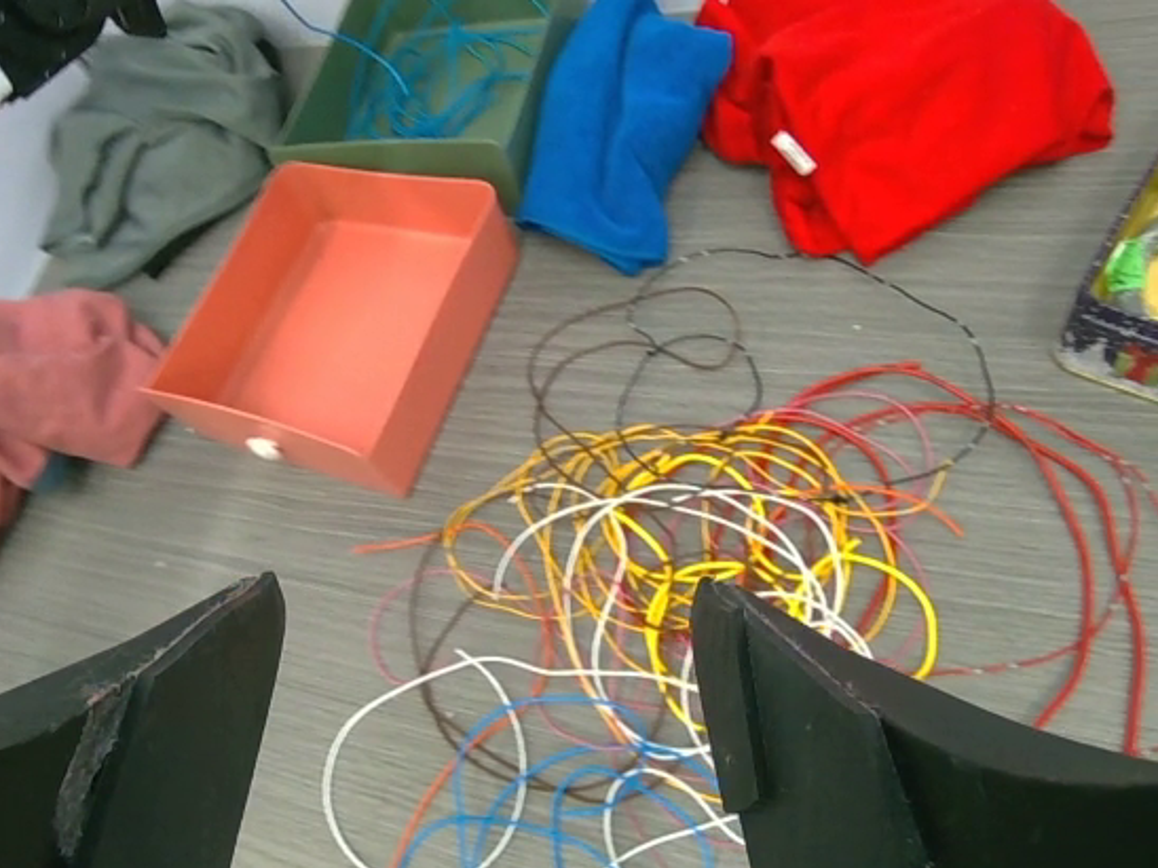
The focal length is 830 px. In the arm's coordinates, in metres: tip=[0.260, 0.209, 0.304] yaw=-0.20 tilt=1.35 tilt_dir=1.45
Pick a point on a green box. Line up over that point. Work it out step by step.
Green box: at (491, 153)
Going straight down, the gripper lands at: (696, 801)
Offset right in the image ≈ -0.081 m
Offset up in the image ≈ 0.383 m
Image right, in the arm's axes = (cos(yaw), sin(yaw)) = (cos(-0.20), sin(-0.20)) = (0.980, -0.199)
Image up, in the arm's axes = (-sin(yaw), cos(yaw)) = (0.199, 0.980)
Move = offset right * image right + offset up * image up = -0.081 * (0.980, -0.199) + 0.383 * (0.199, 0.980) = (-0.003, 0.391) m
New position = tip + move = (0.260, 0.209) + (-0.003, 0.391) = (0.257, 0.600) m
Distance to move = sqrt((-0.003)^2 + 0.391^2) = 0.391 m
Lined up before the move (within 0.02 m)? 0.391 >= 0.02, so no
